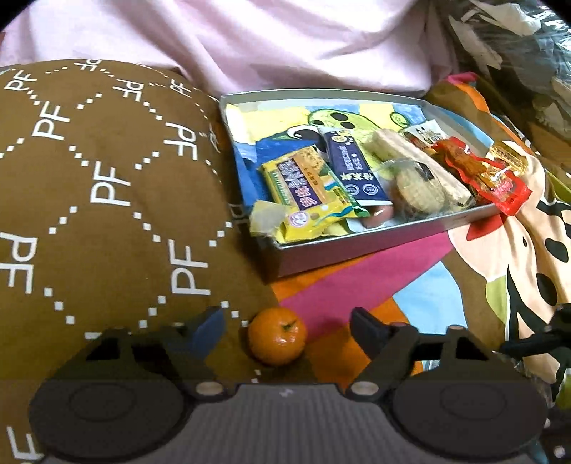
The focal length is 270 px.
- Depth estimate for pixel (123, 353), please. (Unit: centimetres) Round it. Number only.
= 7
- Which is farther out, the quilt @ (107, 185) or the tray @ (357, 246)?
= tray
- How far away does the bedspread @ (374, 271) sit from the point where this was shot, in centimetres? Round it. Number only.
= 19
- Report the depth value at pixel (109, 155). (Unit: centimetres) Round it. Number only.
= 14
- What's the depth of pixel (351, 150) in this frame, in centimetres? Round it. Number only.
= 24
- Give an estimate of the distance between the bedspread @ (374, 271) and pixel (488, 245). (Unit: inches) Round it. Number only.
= 6
